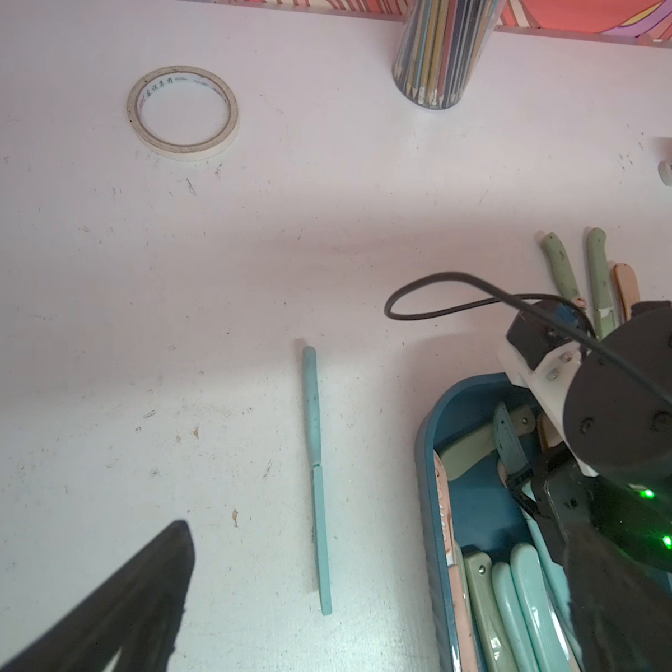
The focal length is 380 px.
The camera is separated from the peach knife near (626, 285) by 15.1 inches.
The Euclidean distance from the gripper fingertips to the green knife near (558, 265) is 13.8 inches.
To center on the peach knife near (626, 285), the arm must translate right.
